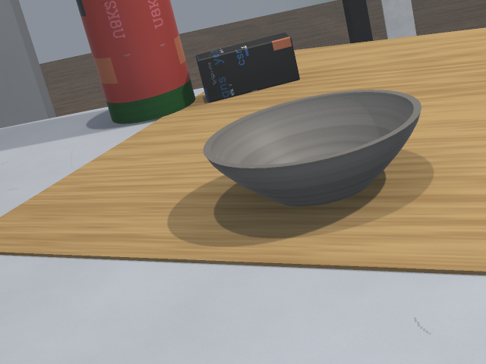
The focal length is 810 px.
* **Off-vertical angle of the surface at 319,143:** 46 degrees
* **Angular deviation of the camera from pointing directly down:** 70 degrees
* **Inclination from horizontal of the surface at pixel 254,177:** 58 degrees
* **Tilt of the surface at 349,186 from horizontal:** 43 degrees
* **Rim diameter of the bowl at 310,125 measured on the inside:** 8.9 cm
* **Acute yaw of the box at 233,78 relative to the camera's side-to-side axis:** 7 degrees
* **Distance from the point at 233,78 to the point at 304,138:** 16.9 cm
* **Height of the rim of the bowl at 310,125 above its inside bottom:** 2.5 cm
